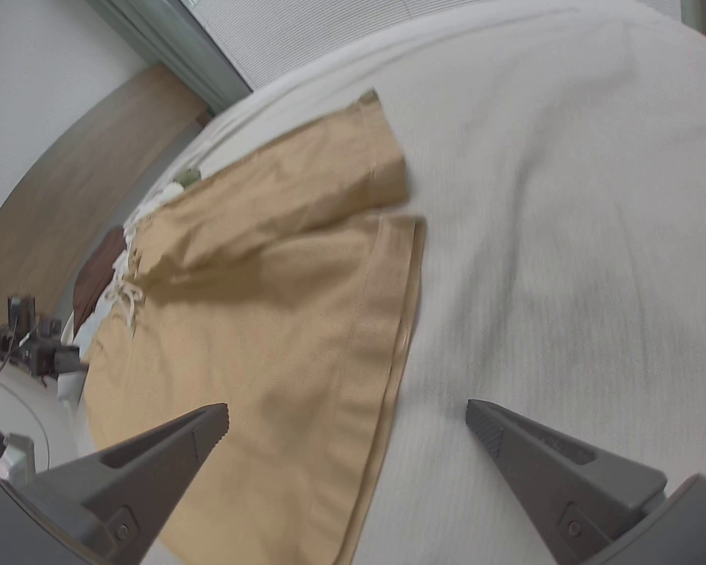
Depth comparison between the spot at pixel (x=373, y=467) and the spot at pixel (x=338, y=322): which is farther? the spot at pixel (x=338, y=322)
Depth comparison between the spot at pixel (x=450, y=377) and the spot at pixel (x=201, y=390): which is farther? the spot at pixel (x=201, y=390)
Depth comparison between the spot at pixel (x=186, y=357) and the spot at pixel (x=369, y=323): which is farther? the spot at pixel (x=186, y=357)
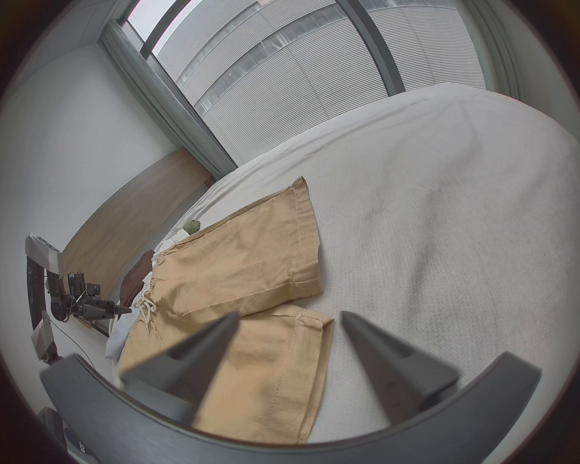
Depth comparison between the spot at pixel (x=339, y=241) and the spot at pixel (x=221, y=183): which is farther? the spot at pixel (x=221, y=183)
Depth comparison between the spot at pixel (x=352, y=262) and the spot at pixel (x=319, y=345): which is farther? the spot at pixel (x=352, y=262)
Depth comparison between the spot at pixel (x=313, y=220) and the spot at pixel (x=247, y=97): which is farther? the spot at pixel (x=247, y=97)
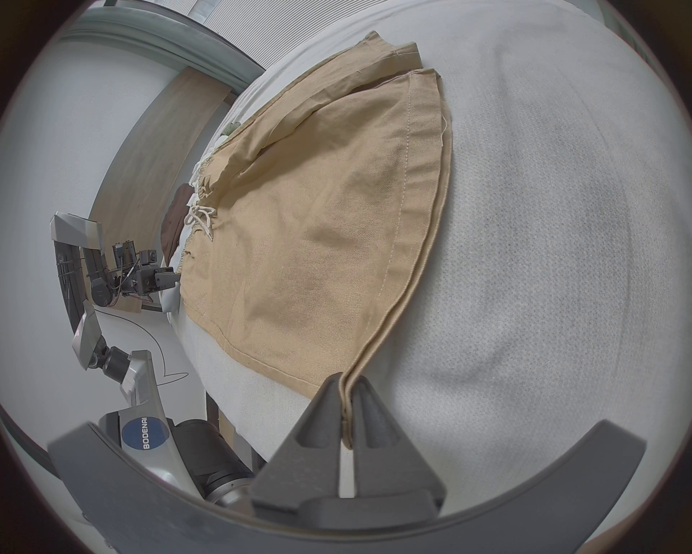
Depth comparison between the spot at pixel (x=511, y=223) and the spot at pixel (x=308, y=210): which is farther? the spot at pixel (x=308, y=210)
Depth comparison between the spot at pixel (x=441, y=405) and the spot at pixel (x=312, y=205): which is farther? the spot at pixel (x=312, y=205)
